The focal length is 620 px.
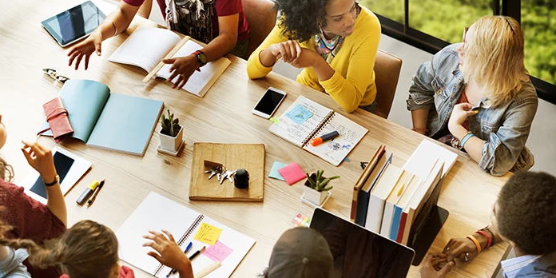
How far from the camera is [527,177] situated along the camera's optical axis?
65.0 inches

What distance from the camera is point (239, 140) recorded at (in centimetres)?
224

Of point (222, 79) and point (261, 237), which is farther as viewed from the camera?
point (222, 79)

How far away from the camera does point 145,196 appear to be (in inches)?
81.0

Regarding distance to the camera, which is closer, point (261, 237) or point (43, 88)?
point (261, 237)

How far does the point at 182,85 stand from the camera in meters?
2.40

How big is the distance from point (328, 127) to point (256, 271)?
0.66m

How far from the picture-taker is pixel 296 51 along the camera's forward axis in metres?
2.31

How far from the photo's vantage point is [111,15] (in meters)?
2.59

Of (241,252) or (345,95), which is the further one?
(345,95)

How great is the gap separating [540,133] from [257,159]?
195cm

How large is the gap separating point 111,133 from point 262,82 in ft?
2.01

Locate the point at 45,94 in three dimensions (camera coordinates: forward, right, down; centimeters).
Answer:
(236, -88, -17)

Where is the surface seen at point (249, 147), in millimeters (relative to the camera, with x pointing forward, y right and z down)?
(2203, -101, 30)

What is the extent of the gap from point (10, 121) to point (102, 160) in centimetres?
39

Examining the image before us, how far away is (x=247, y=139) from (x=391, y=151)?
0.52 meters

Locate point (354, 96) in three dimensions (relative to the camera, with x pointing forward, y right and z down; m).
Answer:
(2.32, 0.29, -0.16)

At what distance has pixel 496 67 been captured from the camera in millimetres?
2103

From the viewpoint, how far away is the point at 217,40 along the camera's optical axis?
2534mm

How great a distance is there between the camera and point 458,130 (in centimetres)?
227

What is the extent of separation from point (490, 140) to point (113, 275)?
4.40 feet
